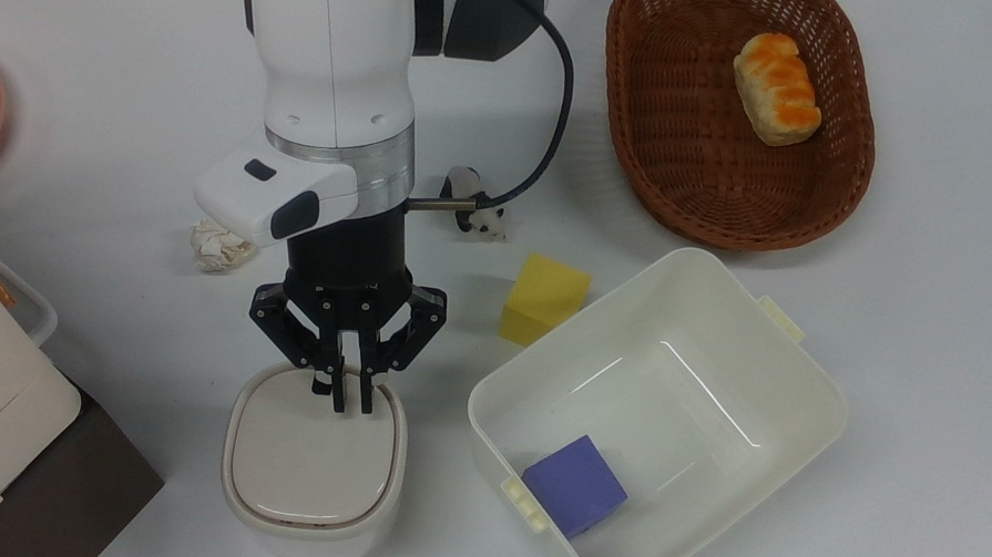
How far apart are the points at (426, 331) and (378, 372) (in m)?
0.05
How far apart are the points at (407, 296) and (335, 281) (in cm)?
5.9
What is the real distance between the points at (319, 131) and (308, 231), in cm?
7.3
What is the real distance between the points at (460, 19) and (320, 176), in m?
0.13
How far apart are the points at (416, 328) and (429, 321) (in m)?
0.01
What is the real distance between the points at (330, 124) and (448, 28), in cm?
11.1
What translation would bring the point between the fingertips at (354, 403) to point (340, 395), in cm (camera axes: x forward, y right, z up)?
-1.7, -0.8, 0.7
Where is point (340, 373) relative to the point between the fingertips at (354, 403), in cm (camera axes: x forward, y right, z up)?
-2.2, -0.8, 2.3
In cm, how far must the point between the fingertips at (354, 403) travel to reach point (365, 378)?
3.8
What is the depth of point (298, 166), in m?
0.55
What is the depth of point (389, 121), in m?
0.55
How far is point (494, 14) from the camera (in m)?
0.58
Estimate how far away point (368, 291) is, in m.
0.64
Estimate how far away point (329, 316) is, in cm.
64.2
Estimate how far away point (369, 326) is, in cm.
64.9
